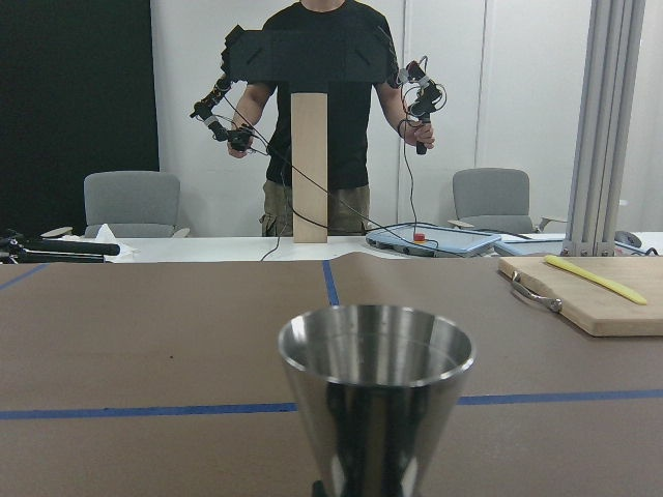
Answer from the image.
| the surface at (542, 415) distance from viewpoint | 31.8 centimeters. |
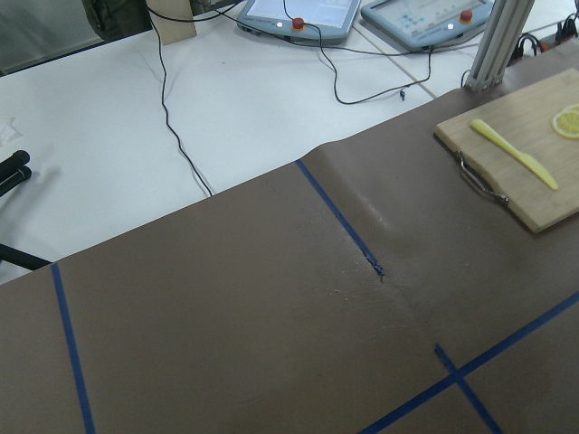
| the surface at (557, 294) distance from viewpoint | 55.7 centimeters. |
